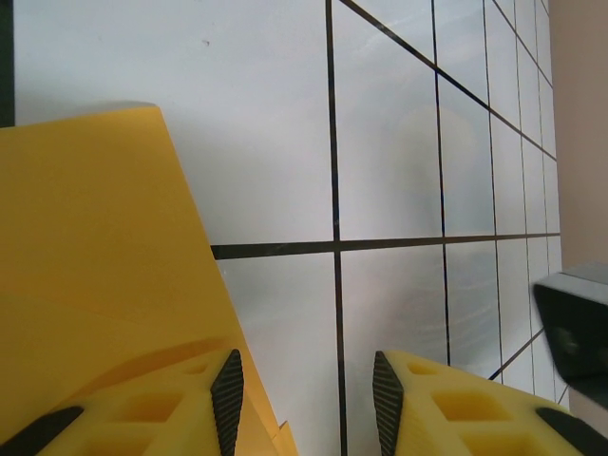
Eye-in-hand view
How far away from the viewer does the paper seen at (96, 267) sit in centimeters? Its depth is about 7.7 cm.
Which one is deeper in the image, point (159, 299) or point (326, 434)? Probably point (326, 434).
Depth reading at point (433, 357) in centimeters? The camera is 19.8 cm from point (433, 357).
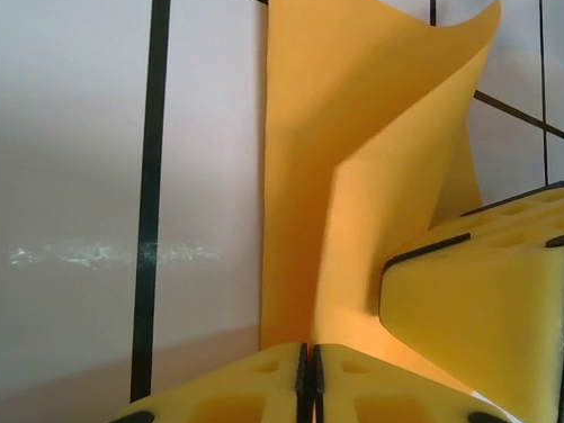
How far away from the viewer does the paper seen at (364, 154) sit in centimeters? Its depth is about 10.1 cm.
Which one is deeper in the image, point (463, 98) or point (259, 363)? Probably point (463, 98).
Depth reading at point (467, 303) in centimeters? The camera is 8.7 cm from point (467, 303).
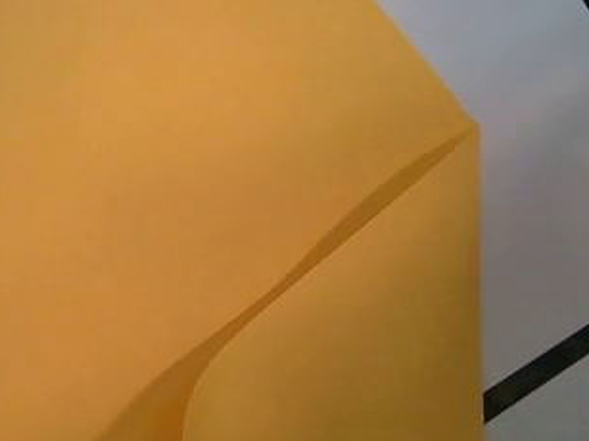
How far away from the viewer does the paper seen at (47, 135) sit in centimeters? Its depth is about 10.5 cm.
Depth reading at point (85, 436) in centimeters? The camera is 9.3 cm from point (85, 436).
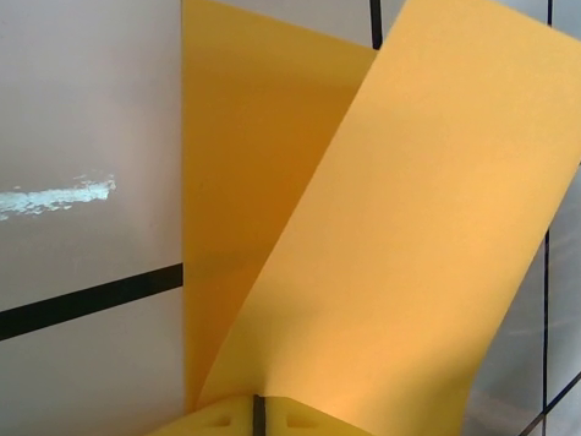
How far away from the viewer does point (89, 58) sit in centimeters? Its depth is about 7.0 cm.
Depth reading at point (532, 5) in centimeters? The camera is 17.0 cm from point (532, 5).
